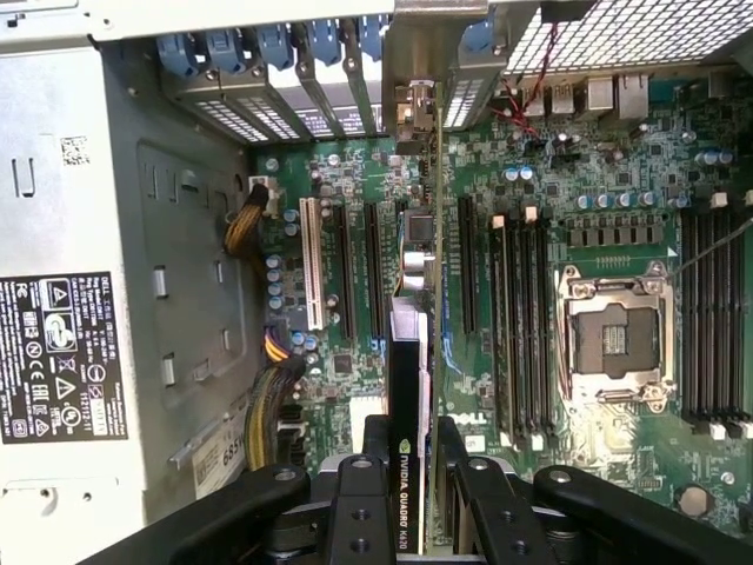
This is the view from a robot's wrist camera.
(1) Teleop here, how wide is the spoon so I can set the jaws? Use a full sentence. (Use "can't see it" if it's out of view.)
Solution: can't see it
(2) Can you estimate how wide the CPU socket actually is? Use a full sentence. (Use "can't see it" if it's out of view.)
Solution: In reality, the CPU socket is 0.074 m wide.
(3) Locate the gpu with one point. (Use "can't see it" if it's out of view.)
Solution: <411, 354>
